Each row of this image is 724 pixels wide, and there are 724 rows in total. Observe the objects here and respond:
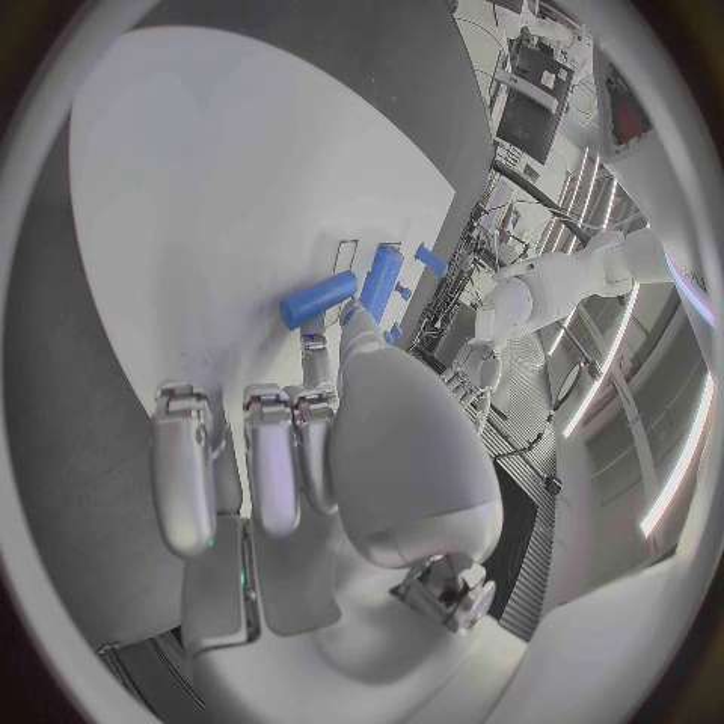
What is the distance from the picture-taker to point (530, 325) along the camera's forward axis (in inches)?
12.01

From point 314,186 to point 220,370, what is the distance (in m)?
0.096

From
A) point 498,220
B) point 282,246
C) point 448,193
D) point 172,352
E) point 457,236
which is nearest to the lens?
point 172,352

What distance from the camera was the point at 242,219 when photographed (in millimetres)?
71

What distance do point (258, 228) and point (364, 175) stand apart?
0.076 metres

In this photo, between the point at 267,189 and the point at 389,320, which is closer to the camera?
the point at 267,189

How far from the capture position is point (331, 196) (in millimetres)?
102

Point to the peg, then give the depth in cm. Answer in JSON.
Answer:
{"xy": [317, 299], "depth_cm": 11.9}

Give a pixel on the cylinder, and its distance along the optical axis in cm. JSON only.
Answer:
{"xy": [379, 278], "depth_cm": 16.4}

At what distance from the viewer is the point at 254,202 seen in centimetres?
7.1

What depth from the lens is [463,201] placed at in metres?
0.347

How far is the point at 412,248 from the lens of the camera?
23.2 cm

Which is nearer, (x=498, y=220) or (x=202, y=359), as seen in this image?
(x=202, y=359)

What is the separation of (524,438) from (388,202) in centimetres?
199.7

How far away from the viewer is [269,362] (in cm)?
13.5

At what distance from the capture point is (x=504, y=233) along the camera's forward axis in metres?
0.752

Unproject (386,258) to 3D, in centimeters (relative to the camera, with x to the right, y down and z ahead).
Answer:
(2.5, -6.7, 15.7)

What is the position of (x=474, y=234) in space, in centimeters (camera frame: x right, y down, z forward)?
(39.7, -34.0, 56.3)

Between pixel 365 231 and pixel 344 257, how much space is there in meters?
0.025
